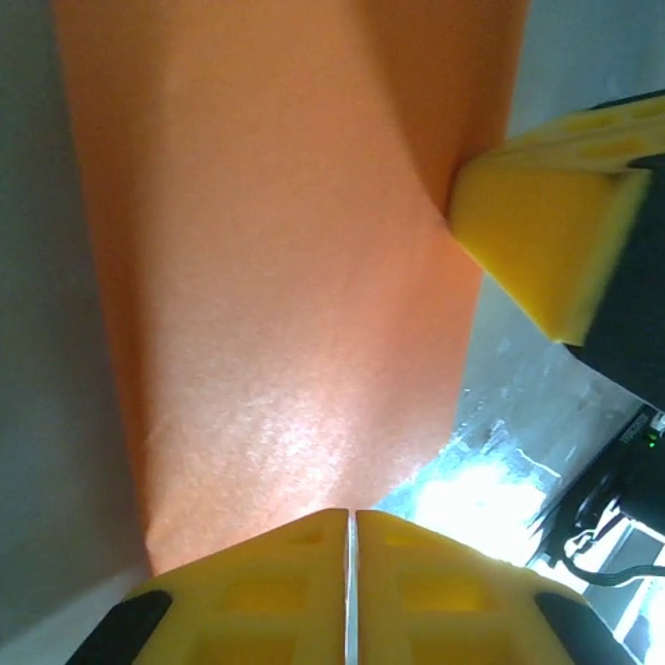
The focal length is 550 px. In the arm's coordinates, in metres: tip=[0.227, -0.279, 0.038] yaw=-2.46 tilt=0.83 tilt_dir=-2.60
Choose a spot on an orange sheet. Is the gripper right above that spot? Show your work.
Orange sheet: pixel (272, 146)
Going straight down, the gripper lands at: (266, 469)
Offset right in the image ≈ 0.006 m
Offset up in the image ≈ 0.061 m
Image right, in the arm's axes = (cos(yaw), sin(yaw)) = (cos(-2.46), sin(-2.46)) = (-0.777, -0.630)
Image up, in the arm's axes = (-sin(yaw), cos(yaw)) = (0.630, -0.777)
Move = offset right × image right + offset up × image up = 0.006 × (-0.777, -0.630) + 0.061 × (0.630, -0.777) = (0.034, -0.051) m
New position = tip + move = (0.227, -0.279) + (0.034, -0.051) = (0.261, -0.330) m
Length of the move = √(0.034² + (-0.051)²) = 0.061 m
Lined up (within 0.02 m)? 0.061 ≥ 0.02, so no
